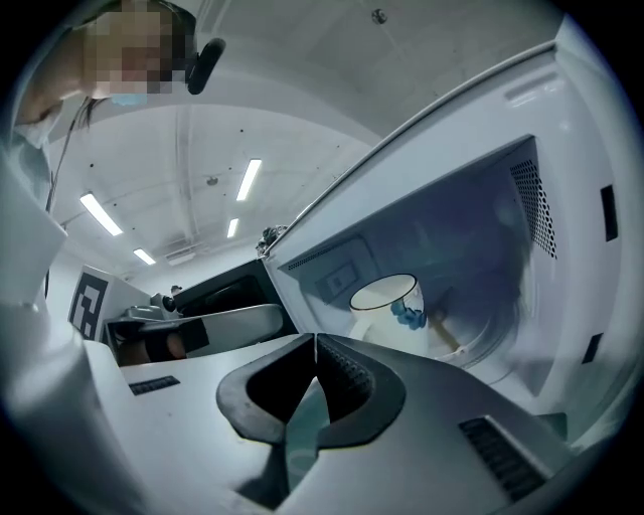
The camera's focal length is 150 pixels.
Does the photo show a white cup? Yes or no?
yes
